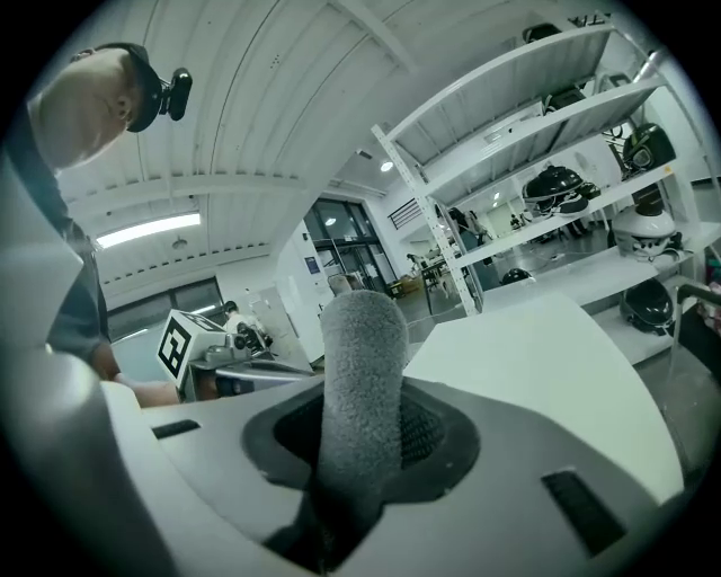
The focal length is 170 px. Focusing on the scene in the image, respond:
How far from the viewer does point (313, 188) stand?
2.15 meters

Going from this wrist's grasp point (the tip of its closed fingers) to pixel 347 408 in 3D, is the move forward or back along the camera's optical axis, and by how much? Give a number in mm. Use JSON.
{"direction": "back", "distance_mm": 44}

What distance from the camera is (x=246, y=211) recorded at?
2.15 meters

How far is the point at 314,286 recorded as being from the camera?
391.3cm

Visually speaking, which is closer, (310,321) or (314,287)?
(310,321)

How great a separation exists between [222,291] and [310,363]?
2.14 metres

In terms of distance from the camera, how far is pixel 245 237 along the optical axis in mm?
2741

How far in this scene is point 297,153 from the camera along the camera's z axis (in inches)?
65.40

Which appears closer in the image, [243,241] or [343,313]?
[343,313]

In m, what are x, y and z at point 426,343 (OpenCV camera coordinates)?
(0.277, 0.232, 0.698)

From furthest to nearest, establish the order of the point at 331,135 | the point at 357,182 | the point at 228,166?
the point at 357,182 → the point at 331,135 → the point at 228,166

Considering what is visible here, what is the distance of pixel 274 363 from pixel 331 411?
18.3cm

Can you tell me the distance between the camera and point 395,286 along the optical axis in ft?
18.63

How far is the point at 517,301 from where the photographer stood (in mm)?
781

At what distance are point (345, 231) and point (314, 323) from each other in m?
3.48

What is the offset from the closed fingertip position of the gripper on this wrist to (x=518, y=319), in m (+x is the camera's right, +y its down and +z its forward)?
(0.567, 0.054, 0.374)

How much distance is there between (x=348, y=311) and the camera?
84 mm

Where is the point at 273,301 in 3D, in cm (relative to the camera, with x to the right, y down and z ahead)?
(-160.4, 21.1, 285.6)

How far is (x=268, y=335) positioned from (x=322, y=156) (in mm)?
2776

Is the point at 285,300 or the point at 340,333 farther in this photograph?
the point at 285,300

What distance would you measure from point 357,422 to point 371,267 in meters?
5.76

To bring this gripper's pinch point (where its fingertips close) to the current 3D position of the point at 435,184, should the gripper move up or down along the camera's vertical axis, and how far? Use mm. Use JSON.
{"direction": "up", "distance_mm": 594}

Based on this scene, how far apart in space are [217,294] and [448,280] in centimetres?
453.9

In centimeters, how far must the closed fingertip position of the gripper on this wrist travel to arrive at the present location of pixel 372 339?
4.5

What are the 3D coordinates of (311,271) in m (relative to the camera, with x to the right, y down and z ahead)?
(-1.229, -0.450, 4.000)

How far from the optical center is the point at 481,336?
529 mm

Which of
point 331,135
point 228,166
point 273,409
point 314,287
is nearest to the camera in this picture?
point 273,409
